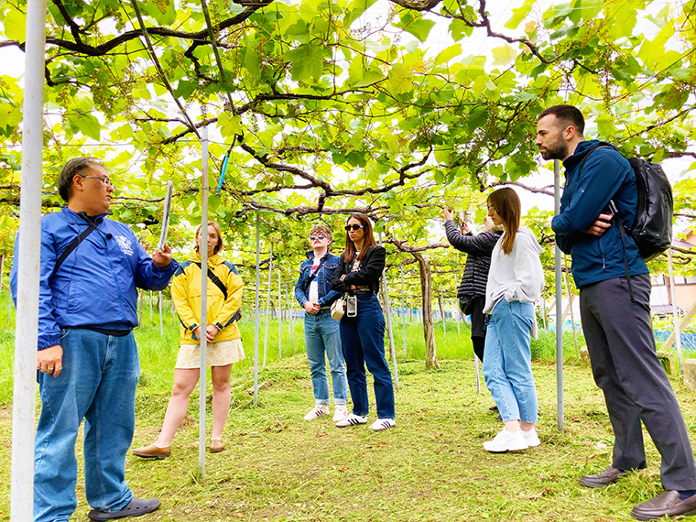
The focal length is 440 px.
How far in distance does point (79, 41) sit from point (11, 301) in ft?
51.9

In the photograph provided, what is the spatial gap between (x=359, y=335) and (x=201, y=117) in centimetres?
197

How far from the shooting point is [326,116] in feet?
9.70

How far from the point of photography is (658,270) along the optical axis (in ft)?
31.8

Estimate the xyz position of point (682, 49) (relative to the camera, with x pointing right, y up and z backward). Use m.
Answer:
(1.56, 0.98, -2.07)

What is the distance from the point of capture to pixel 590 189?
2012mm

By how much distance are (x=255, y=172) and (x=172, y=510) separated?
2602 mm

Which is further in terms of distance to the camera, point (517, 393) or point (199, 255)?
point (199, 255)

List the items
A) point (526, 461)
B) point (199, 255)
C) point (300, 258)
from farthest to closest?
point (300, 258), point (199, 255), point (526, 461)

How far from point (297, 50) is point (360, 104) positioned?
773 millimetres

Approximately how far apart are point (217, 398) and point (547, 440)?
2255 mm

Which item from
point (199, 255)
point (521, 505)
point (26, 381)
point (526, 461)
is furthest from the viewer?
point (199, 255)

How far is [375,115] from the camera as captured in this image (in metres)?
2.71

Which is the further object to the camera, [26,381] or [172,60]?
[172,60]

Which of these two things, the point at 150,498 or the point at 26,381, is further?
the point at 150,498

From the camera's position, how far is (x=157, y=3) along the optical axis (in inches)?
66.1

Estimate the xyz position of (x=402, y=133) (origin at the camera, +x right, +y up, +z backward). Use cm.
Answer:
(35, 81, -283)

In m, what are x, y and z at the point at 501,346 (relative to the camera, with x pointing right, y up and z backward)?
(0.98, -0.55, -2.85)

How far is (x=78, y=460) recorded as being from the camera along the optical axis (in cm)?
326

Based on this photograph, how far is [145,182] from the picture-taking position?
4191 mm

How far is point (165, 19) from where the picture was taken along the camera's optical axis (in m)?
1.81

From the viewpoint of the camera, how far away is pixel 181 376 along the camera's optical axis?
3.02m

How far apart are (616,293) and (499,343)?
103cm
